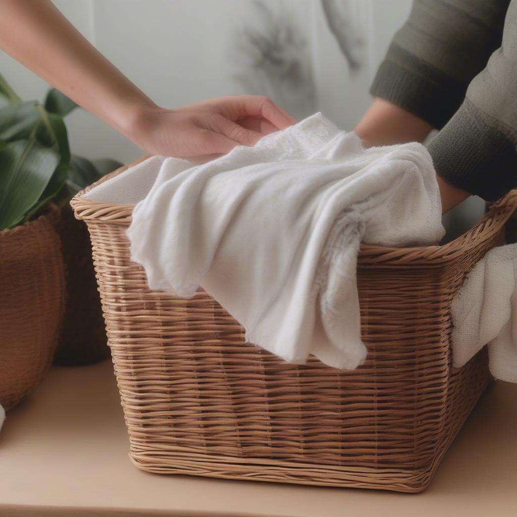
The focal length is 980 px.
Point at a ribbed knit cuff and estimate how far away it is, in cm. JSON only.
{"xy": [417, 87], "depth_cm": 99.6}
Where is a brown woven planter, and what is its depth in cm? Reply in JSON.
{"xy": [80, 298], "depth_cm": 106.3}
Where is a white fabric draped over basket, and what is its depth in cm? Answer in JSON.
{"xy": [280, 229], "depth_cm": 73.6}
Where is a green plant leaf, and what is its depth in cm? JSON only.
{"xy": [61, 151], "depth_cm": 100.1}
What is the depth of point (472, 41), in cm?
98.1
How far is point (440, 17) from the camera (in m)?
0.986
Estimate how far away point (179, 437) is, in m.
0.851
